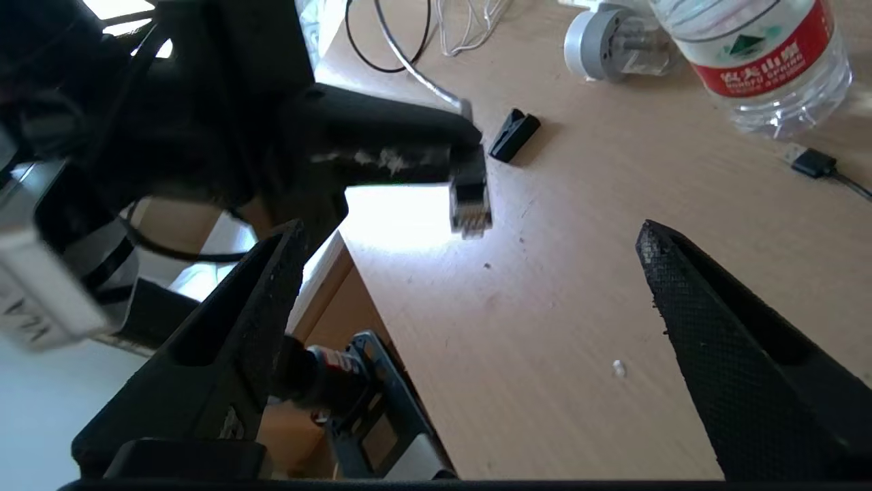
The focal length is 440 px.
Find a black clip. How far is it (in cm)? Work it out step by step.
Location: (522, 123)
Edge pixels: (500, 160), (528, 115)
Size in the image = sqrt((528 - 500)^2 + (160 - 115)^2) = 53 px
Physical size ≈ 5.2 cm
Depth = focal length * physical size / size in the image = 440 * 5.2 / 53 = 43.2 cm
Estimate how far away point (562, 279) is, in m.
0.37
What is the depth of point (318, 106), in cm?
15.5
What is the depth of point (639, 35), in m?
0.36
